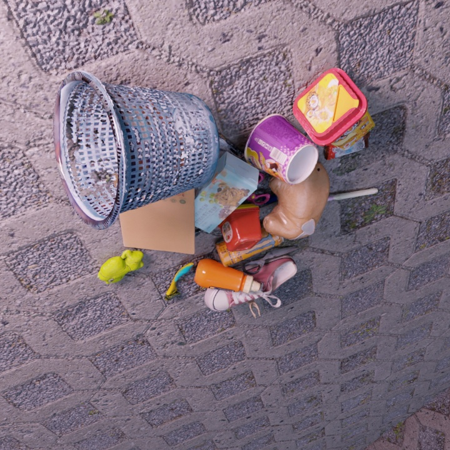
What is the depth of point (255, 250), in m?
1.250
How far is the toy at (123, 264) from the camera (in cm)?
119.9
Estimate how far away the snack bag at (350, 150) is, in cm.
117.4
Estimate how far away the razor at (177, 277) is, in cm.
131.3
